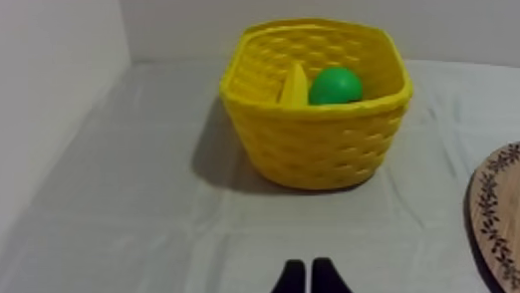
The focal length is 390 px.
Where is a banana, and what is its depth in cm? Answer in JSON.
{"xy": [293, 85], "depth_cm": 49.0}
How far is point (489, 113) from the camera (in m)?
0.499
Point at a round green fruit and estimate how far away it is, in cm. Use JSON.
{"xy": [335, 85], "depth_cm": 45.7}
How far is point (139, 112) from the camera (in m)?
0.542
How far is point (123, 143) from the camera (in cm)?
48.5
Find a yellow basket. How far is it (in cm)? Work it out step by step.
Position in the image: (314, 146)
Edge pixels: (223, 104), (408, 104)
Span in the image = 408 - 223 = 185 px
True span ~ 17.4 cm
Depth = focal length * true span / span in the image = 390 * 17.4 / 185 = 36.7 cm
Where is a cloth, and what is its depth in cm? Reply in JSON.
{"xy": [163, 230], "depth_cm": 36.6}
